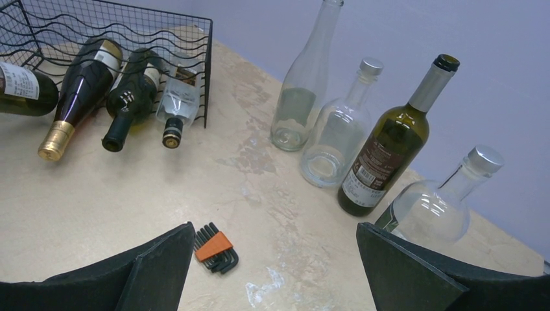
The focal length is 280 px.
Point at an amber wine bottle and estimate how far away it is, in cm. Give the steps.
Position in the image: (29, 93)
Edges: (29, 70), (29, 115)
Apparent size = 115 - 70 = 45 px
Actual size ≈ 7.1 cm
Distance from the camera = focal length × actual size / apparent size = 280 × 7.1 / 45 = 44.2 cm
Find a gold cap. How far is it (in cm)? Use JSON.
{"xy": [61, 129], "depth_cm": 44.1}
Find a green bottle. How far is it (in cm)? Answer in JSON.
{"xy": [132, 95], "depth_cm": 49.6}
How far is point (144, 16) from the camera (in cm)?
82.9
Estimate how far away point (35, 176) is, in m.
0.426
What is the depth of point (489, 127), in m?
0.525
